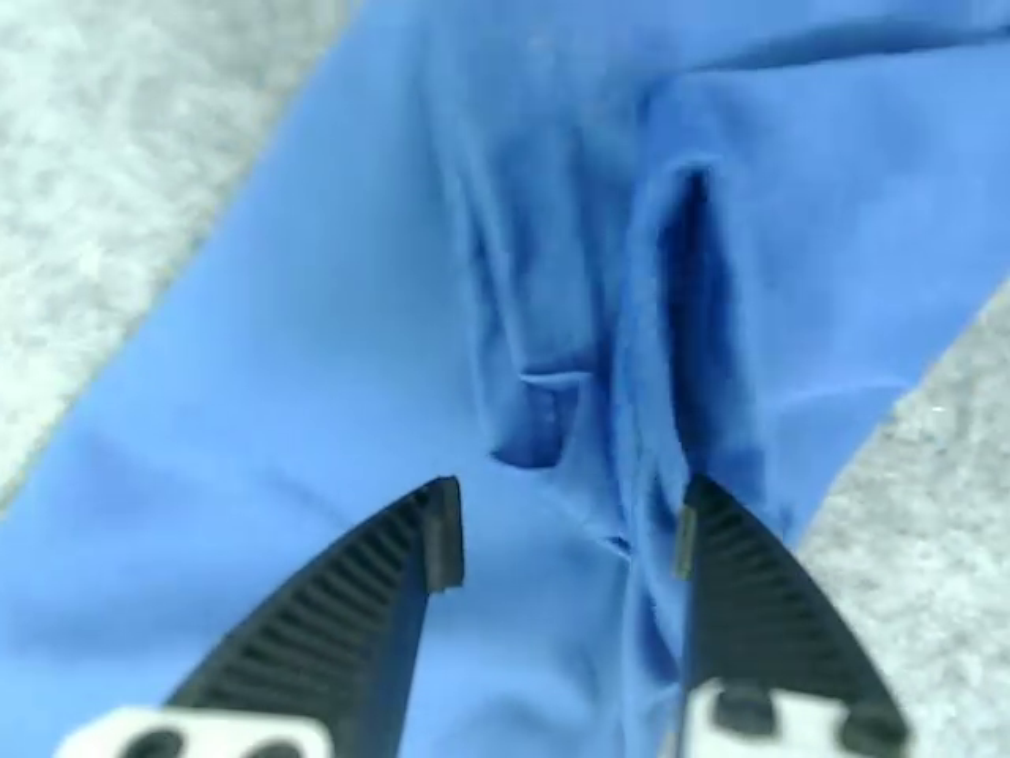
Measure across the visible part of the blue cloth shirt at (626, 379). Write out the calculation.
Actual size ~ 16.8 cm
Endpoints: (98, 379), (917, 379)
Size in pixels = 917 - 98 = 819 px
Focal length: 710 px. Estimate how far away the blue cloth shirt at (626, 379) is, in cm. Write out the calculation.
Distance from the camera = focal length * actual size / size in pixels = 710 * 16.8 / 819 = 14.6 cm
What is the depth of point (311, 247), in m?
0.142
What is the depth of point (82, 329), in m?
0.149
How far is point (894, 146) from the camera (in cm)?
12.3
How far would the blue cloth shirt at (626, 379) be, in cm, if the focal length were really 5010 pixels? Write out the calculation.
Distance from the camera = focal length * actual size / size in pixels = 5010 * 16.8 / 819 = 102.8 cm
